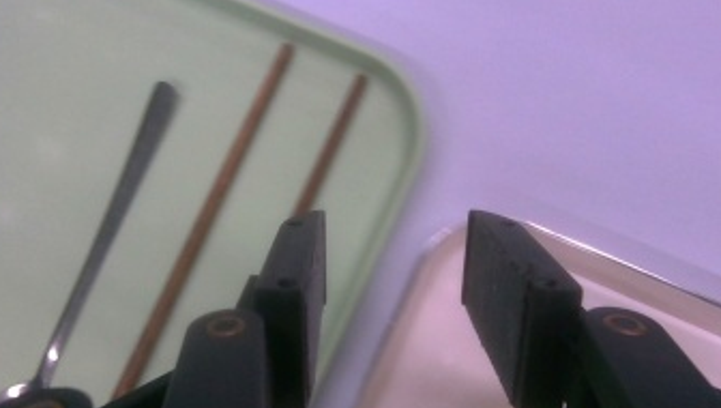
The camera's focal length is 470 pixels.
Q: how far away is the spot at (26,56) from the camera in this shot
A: About 19.6 centimetres
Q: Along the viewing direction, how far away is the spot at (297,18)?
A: About 19.0 centimetres
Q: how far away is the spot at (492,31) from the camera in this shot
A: About 18.1 centimetres
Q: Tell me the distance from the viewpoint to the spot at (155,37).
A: About 19.1 centimetres
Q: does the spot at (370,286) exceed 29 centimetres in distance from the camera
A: Nope
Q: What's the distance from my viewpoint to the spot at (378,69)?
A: About 17.5 centimetres
